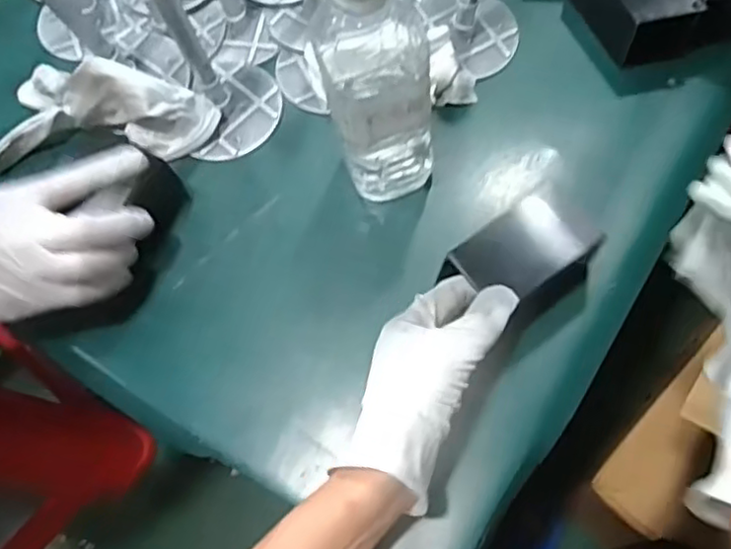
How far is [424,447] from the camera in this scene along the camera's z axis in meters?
0.352

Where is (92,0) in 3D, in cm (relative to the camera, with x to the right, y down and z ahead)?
(-23.8, -24.2, 59.6)

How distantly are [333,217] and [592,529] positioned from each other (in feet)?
2.380

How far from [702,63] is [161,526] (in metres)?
1.053

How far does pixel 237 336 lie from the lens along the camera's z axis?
48.4cm

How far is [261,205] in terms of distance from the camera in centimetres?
51.4

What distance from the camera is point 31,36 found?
599mm

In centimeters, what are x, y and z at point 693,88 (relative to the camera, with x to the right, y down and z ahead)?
(26.9, -15.3, 50.7)

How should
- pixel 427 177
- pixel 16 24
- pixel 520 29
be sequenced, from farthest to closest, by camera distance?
1. pixel 16 24
2. pixel 520 29
3. pixel 427 177

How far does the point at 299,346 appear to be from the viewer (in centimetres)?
47.8

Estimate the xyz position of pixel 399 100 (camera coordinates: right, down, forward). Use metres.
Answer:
(0.022, -0.107, 0.397)

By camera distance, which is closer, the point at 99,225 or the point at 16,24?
the point at 99,225

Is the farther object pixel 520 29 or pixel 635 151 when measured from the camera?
pixel 520 29

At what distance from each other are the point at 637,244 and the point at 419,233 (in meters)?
0.165

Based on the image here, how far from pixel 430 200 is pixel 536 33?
0.187 m

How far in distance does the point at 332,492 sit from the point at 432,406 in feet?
0.231

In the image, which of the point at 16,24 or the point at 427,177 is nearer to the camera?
the point at 427,177

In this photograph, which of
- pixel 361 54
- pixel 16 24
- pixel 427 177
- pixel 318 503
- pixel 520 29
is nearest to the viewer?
pixel 318 503

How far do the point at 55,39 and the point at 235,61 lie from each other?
0.165m

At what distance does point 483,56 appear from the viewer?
1.776 feet

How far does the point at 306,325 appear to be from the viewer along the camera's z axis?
482mm

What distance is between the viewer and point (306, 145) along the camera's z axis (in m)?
0.528

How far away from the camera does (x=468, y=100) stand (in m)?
0.525
